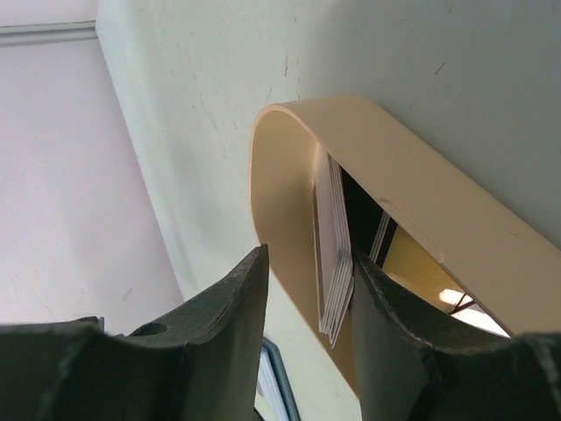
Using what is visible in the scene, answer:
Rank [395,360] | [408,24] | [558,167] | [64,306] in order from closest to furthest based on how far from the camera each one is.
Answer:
[395,360]
[558,167]
[408,24]
[64,306]

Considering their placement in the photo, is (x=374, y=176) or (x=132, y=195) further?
(x=132, y=195)

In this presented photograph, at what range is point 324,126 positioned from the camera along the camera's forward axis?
5.34 inches

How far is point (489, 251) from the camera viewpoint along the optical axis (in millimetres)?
103

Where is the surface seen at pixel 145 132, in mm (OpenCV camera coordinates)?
(-237, -138, 686)

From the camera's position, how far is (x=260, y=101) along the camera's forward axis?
0.256m

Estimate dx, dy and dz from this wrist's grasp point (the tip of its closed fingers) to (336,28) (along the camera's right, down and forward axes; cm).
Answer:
(1.5, -9.9, 1.9)

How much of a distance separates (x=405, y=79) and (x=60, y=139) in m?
0.902

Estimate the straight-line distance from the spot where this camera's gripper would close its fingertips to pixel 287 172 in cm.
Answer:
5.4

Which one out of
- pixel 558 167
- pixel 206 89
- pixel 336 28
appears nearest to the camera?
pixel 558 167

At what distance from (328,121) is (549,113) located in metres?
0.070

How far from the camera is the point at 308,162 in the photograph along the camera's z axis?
18.4cm

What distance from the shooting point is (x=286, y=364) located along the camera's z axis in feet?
1.275

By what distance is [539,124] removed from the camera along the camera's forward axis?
10.4 cm

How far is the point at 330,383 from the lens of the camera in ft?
0.986

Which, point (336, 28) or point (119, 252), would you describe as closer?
point (336, 28)

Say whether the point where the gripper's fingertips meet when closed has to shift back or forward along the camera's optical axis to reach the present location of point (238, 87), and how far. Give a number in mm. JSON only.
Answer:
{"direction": "forward", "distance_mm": 130}

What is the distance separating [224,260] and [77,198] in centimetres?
57.7

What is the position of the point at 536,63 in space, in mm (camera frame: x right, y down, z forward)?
(72, -41, 100)

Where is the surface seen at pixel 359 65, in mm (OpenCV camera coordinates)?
(35, -63, 162)

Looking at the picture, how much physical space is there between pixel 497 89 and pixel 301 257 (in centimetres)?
12.5

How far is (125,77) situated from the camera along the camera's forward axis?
688 millimetres

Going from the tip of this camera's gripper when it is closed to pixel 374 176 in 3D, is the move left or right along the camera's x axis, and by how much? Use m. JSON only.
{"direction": "right", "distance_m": 0.020}

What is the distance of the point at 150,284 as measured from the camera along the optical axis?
3.224ft

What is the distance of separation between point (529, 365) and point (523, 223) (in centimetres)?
9.9

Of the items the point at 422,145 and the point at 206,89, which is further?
the point at 206,89

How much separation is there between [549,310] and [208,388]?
0.281 ft
